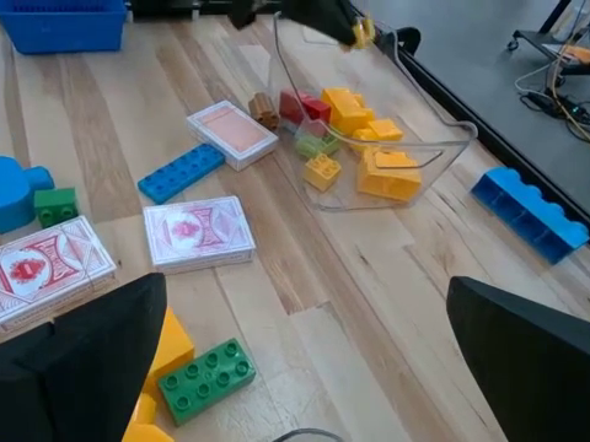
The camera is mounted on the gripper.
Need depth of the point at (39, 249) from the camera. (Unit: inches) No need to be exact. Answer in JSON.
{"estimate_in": 12}
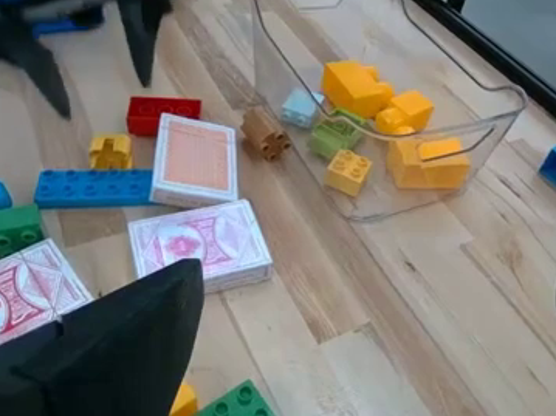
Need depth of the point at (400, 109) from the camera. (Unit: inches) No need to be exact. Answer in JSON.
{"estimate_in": 19}
